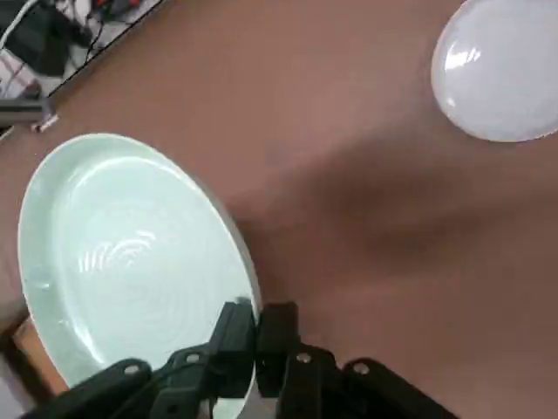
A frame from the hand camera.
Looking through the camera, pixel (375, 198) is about 19.7 inches away.
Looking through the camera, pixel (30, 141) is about 31.2 inches away.
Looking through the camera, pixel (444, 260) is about 19.1 inches away.
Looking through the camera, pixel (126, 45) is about 24.0 inches away.
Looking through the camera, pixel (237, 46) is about 20.7 inches away.
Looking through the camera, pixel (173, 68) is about 23.0 inches away.
